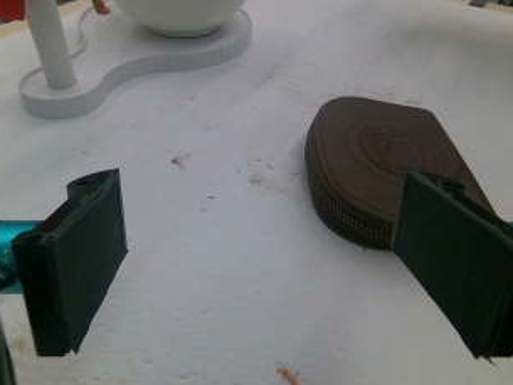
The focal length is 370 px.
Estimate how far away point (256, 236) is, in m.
0.190
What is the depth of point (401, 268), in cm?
18.1
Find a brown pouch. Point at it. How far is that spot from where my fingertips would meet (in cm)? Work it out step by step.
Where the fingertips would meet: at (258, 210), depth: about 11.4 cm
Brown pouch: at (374, 140), depth: about 20.8 cm
Ahead = object depth - fingertip depth = 20.8 - 11.4 = 9.4 cm
Right of the fingertips: about 7.4 cm
Down from the fingertips: about -3.4 cm
Straight-line distance = sqrt(ahead^2 + right^2 + down^2) = sqrt(9.4^2 + 7.4^2 + (-3.4)^2) = 12.4 cm
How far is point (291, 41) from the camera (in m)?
0.378
